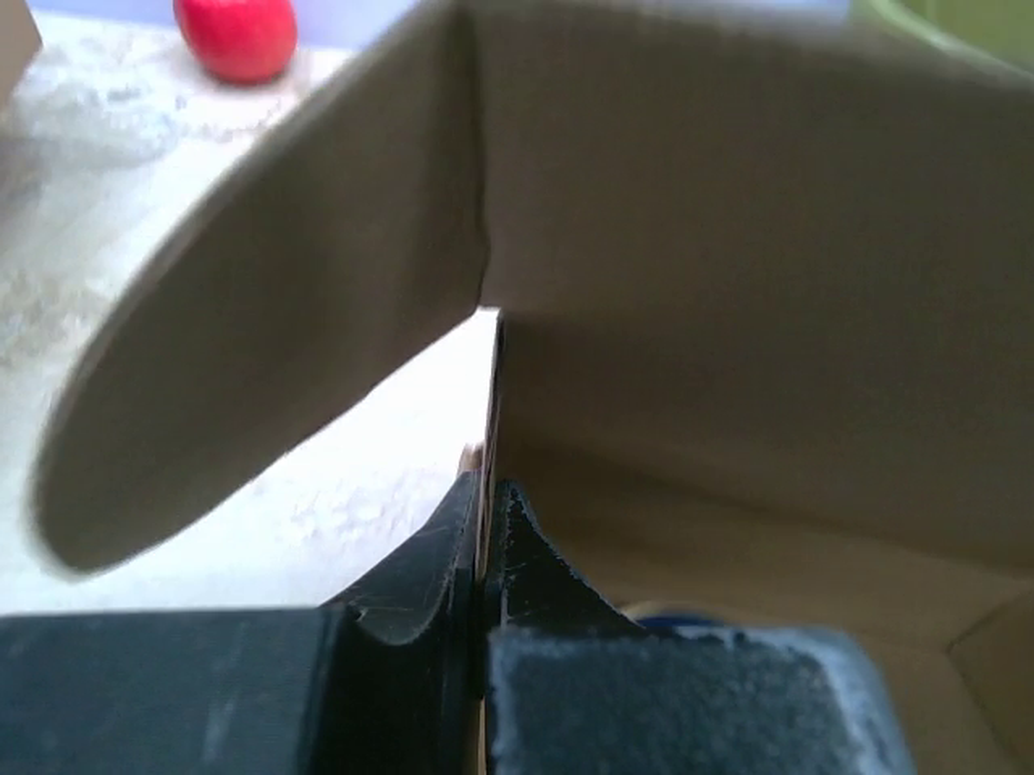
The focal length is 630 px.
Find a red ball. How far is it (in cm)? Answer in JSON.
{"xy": [243, 39], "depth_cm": 41.7}
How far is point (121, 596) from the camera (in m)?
0.248
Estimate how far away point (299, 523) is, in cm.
27.9
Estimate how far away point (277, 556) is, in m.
0.269
